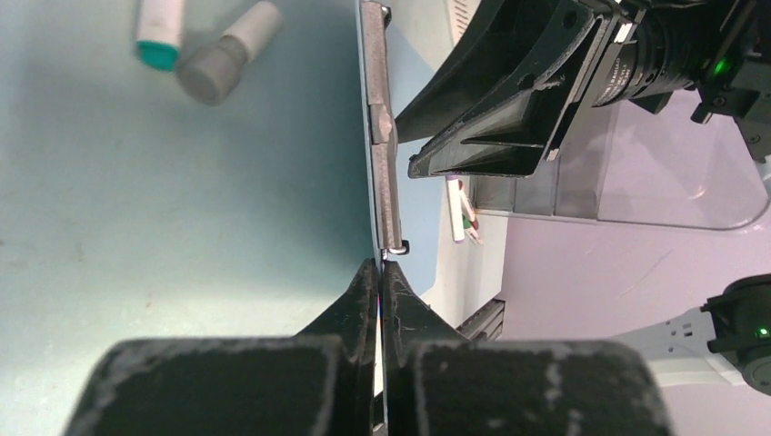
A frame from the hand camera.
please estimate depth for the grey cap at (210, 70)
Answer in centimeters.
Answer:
14.4 centimeters
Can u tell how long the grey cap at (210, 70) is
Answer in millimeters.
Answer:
29 millimeters
